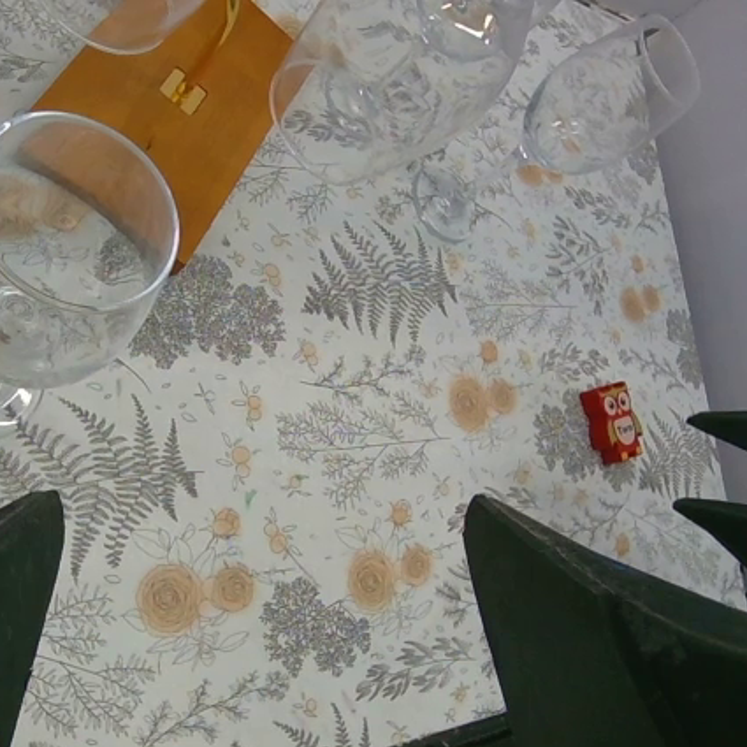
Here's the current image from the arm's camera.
Q1. how long is the small red owl block at pixel 614,426 actually, not in the image
Use centimetres. Just the number.
A1. 7.0

Q2. Where along the depth axis is the small red owl block at pixel 614,426, counting from the camera in centimetres? Just the number.
A2. 61.4

